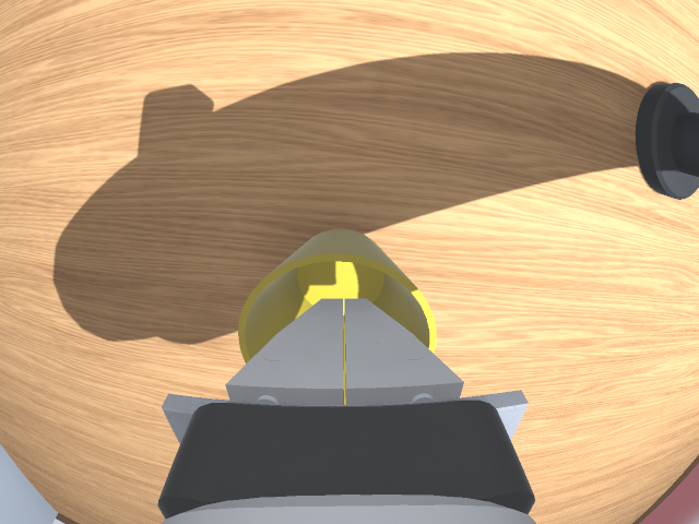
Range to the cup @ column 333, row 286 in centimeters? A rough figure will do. Around 21 cm.
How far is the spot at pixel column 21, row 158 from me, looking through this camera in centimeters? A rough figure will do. Maybe 17 cm.
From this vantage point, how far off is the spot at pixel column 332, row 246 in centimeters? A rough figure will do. Close to 14 cm.
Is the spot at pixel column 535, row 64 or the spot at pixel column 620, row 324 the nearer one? Should be the spot at pixel column 535, row 64.
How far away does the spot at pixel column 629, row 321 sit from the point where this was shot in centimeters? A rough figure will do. Somewhere near 23 cm.
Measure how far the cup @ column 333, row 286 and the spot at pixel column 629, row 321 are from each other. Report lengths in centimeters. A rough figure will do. Looks like 26 cm.
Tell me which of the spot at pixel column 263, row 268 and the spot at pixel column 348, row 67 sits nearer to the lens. The spot at pixel column 348, row 67 is nearer.
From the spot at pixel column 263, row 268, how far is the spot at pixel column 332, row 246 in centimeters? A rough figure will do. 8 cm
